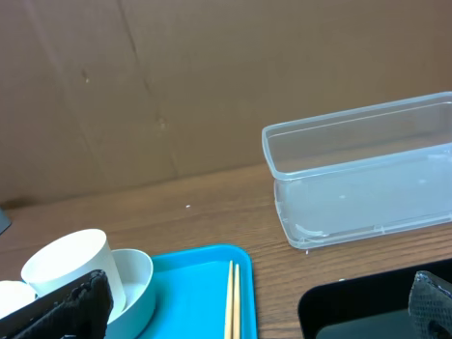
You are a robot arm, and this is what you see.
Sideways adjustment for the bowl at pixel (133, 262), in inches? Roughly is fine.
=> left 6 in
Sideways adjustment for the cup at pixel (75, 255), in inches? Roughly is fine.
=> left 7 in
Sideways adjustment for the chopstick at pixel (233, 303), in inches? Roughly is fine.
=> left 1 in
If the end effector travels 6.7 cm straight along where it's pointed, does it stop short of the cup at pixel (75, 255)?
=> yes
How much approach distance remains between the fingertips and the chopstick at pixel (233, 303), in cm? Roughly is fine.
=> approx. 16 cm
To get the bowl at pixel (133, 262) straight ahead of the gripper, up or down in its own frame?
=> down
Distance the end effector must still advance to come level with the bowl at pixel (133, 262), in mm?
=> approx. 206 mm
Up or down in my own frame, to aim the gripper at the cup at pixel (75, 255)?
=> down
